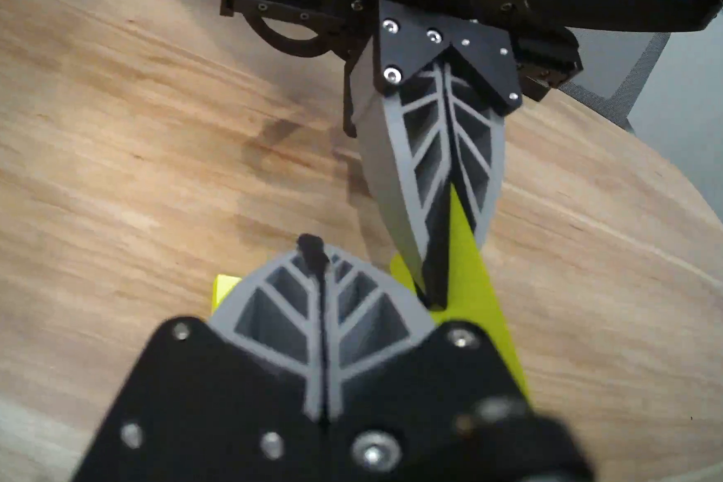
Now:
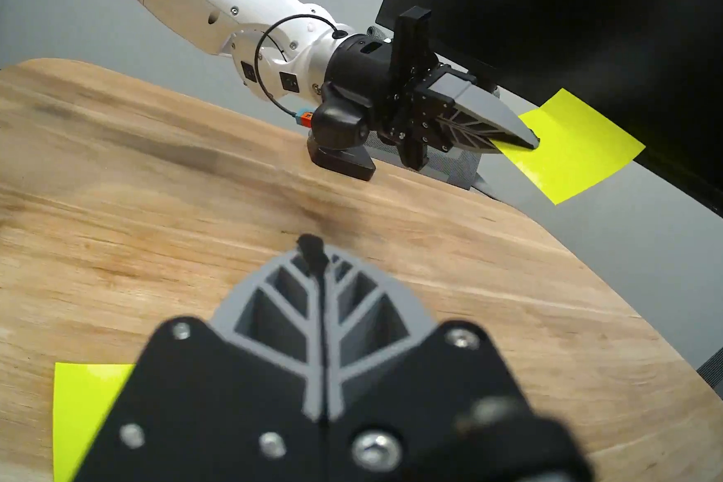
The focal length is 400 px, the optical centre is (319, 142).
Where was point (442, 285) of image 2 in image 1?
[632, 240]
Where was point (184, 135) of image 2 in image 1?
hidden
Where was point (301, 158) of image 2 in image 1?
hidden
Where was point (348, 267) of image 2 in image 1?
on the gripper
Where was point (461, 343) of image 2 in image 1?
on the gripper
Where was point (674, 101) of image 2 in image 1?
out of view
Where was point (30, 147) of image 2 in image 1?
out of view
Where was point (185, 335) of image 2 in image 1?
on the gripper
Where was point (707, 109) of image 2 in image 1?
out of view
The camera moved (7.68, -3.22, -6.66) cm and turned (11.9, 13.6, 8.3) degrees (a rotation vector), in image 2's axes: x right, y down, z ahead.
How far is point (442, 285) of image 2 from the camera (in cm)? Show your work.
Same point in image 1: (632, 240)
Lens distortion: too large to triangulate
Estimated depth ≈ 42.1 cm
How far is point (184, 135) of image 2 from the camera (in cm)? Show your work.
Same point in image 1: hidden, so can't triangulate
Estimated depth ≈ 47.3 cm
